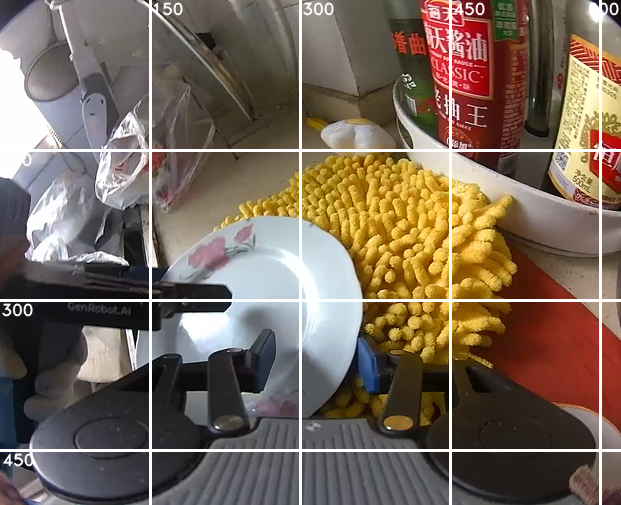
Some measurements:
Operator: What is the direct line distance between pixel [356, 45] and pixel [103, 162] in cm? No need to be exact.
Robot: The distance is about 31 cm.
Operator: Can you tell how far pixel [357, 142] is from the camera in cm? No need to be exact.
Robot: It's 23 cm away.
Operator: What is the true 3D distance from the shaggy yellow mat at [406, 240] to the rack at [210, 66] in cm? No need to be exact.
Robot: ~25 cm
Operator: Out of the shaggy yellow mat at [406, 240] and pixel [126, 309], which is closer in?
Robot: Pixel [126, 309] is closest.
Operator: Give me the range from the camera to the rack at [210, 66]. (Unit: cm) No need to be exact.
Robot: Somewhere near 22 cm.
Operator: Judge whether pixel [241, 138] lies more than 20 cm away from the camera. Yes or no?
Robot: Yes.
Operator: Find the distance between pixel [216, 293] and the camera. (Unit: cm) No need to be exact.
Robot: It's roughly 17 cm from the lens.
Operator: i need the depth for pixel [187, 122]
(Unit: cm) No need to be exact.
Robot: Pixel [187, 122] sits about 29 cm away.
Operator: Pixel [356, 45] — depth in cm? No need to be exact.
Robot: It's roughly 23 cm from the lens.
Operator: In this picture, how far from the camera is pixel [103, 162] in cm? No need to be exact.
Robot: About 26 cm from the camera.
